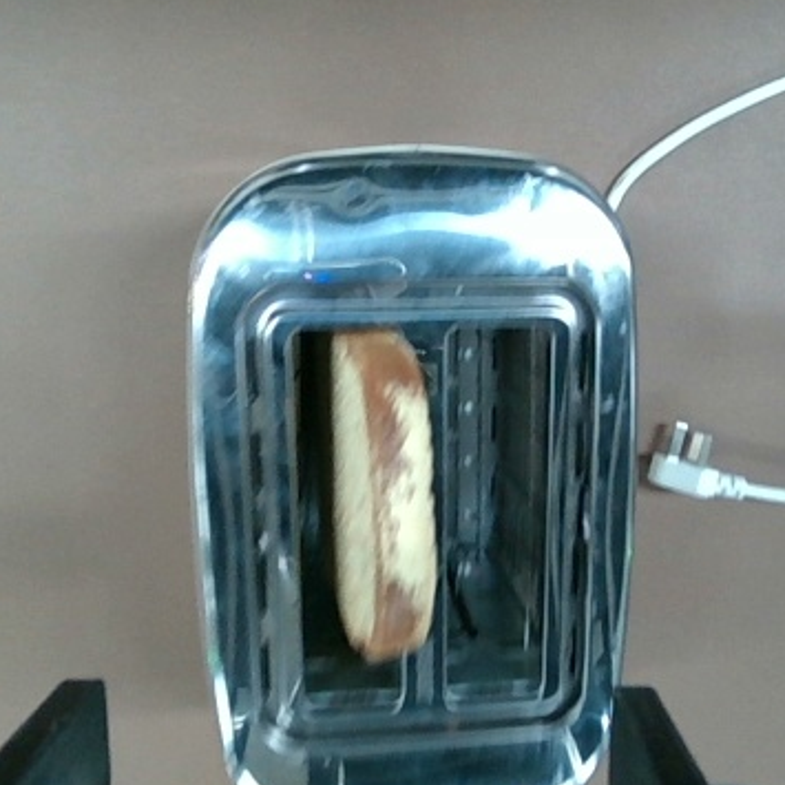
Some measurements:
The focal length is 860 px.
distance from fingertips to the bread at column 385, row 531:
88 mm
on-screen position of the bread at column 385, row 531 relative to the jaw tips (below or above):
Above
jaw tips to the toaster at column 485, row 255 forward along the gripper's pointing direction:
131 mm
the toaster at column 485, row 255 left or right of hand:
Right
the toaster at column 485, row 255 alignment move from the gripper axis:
33 mm to the right / 91 mm up
